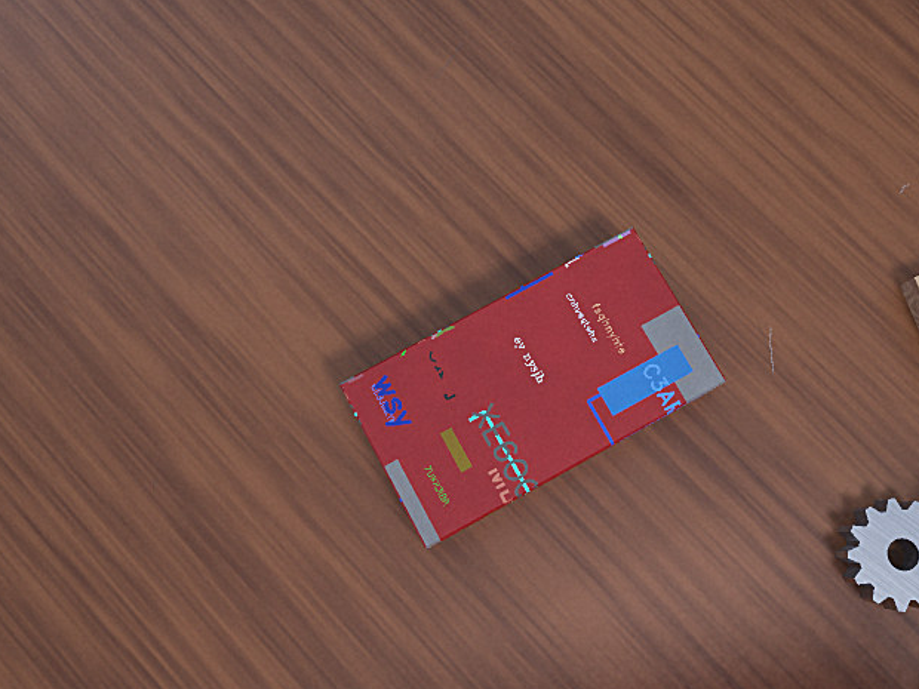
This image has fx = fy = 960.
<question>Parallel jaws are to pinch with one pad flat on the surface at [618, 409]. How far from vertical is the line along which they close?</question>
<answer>approximately 0°</answer>
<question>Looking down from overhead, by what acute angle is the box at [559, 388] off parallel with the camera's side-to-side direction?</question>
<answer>approximately 29°</answer>
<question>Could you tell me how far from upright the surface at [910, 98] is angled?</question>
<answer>approximately 90°</answer>
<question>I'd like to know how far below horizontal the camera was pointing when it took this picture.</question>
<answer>approximately 79°</answer>
